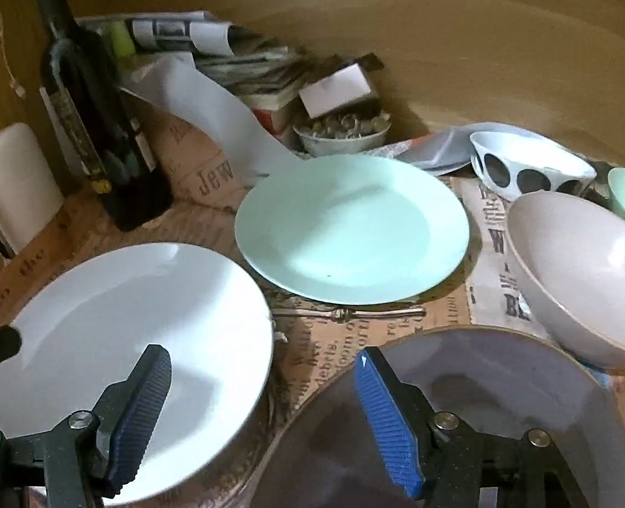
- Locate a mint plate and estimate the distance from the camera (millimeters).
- <350, 227>, 274 millimeters
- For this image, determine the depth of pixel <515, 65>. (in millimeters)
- 290 millimeters
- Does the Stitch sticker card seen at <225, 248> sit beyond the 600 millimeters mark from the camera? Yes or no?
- I don't see the Stitch sticker card anywhere in the frame.
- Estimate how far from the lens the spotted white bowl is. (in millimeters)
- 244 millimeters
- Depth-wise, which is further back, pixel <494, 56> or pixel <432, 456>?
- pixel <494, 56>
